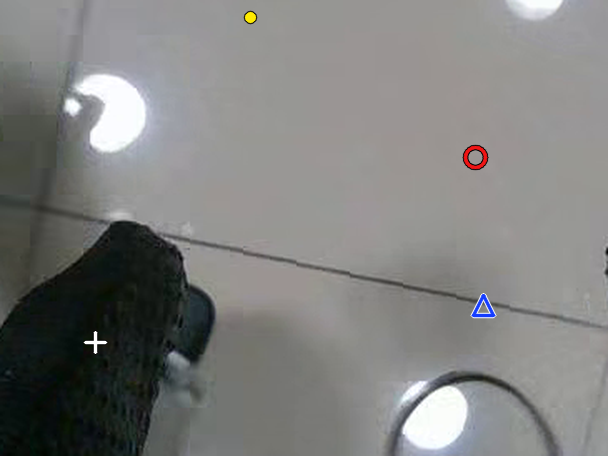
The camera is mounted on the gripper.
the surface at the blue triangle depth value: 25.2 inches.
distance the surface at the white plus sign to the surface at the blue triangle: 23.7 inches.
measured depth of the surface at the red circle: 24.9 inches.
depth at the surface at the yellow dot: 23.9 inches.
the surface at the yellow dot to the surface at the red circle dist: 9.7 inches.
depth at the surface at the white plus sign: 2.9 inches.
